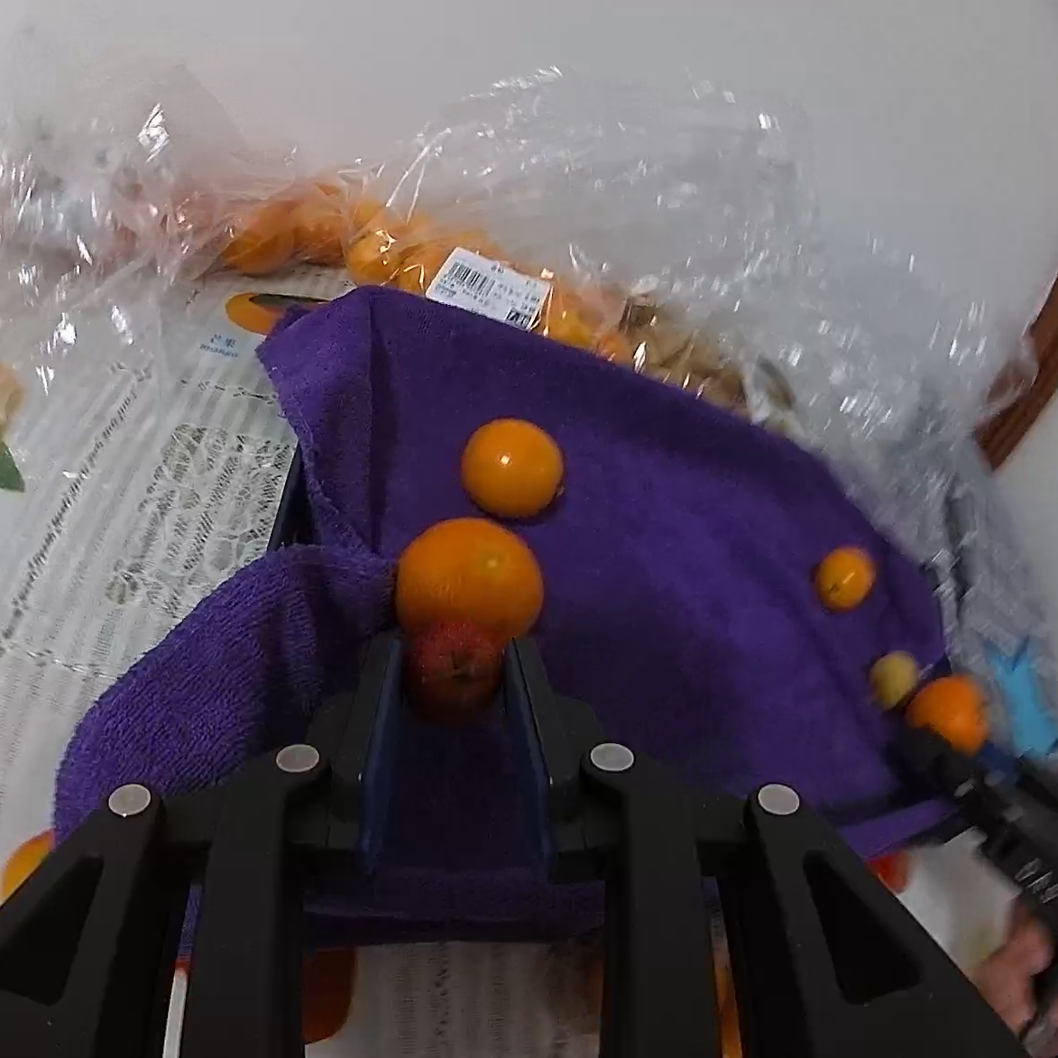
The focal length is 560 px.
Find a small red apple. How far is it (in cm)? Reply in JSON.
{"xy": [452, 665], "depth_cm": 11.1}
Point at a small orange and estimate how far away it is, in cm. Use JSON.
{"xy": [467, 567], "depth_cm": 14.0}
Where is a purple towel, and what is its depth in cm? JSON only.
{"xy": [683, 542], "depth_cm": 22.4}
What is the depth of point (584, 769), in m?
0.076
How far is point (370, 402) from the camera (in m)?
0.178
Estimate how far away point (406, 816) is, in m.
0.118
